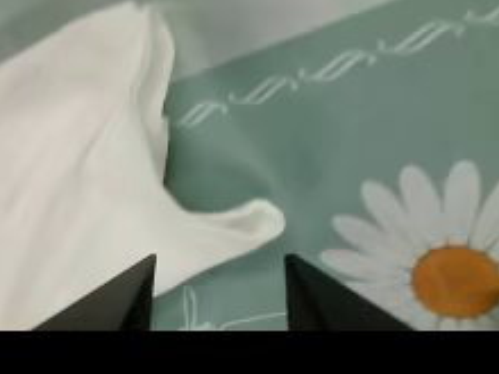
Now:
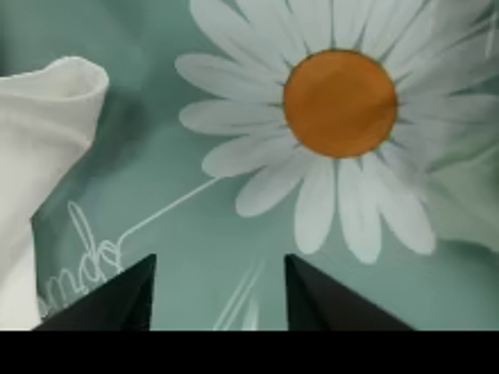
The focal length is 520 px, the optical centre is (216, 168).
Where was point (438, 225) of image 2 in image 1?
out of view
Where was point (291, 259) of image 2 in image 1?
on the gripper
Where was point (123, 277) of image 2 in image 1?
on the gripper
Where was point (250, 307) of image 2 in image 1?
out of view
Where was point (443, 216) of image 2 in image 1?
out of view
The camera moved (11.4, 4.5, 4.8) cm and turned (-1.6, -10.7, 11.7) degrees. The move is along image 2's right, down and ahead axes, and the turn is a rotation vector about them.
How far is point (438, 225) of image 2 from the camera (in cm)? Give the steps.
Match in image 1: out of view, so can't triangulate
Depth by eye ≈ 19.4 cm
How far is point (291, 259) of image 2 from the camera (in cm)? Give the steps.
Match in image 1: it moves with the camera, so can't triangulate
Depth by eye ≈ 19.0 cm
